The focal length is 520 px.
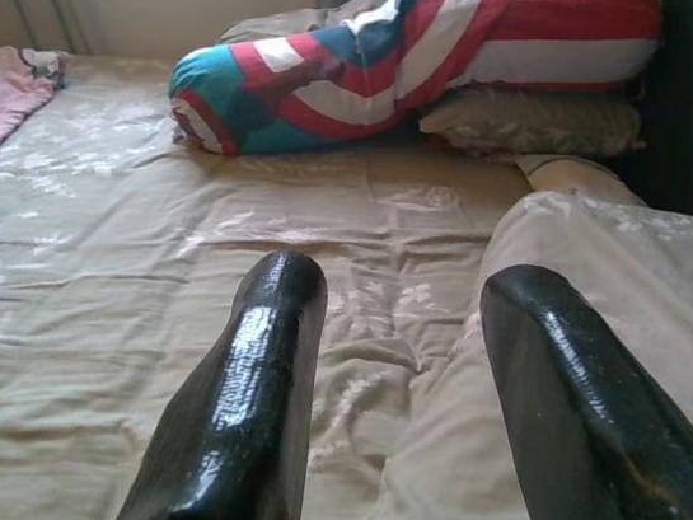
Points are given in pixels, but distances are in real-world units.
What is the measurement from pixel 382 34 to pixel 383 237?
0.36 meters

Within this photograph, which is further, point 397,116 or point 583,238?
point 397,116

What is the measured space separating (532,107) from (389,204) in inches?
12.77

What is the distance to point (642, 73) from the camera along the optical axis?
921mm

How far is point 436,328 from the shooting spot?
0.64 metres

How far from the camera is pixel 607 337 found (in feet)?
0.23

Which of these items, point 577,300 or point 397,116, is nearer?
point 577,300

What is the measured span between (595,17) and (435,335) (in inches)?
23.99

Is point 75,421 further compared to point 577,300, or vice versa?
point 75,421

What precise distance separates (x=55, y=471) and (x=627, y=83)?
3.355 feet

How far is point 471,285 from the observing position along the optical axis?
0.71m

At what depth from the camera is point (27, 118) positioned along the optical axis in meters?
1.06

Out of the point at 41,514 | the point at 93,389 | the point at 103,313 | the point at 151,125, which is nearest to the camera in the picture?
the point at 41,514

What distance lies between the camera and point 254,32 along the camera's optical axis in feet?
3.80

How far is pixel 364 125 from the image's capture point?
95.4 centimetres

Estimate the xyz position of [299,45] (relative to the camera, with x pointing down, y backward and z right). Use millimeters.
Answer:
(-389, -928, -84)

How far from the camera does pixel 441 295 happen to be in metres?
0.69

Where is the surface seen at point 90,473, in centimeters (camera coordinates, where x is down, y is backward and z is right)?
(18.9, -46.2, -22.6)

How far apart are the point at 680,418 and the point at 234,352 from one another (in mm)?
57

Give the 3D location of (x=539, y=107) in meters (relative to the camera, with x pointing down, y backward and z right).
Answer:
(-0.278, -0.914, 0.354)

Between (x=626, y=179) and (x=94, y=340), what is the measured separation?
958 millimetres

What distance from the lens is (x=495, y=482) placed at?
0.34 metres

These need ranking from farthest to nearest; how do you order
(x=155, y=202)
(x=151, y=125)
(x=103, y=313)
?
(x=151, y=125)
(x=155, y=202)
(x=103, y=313)
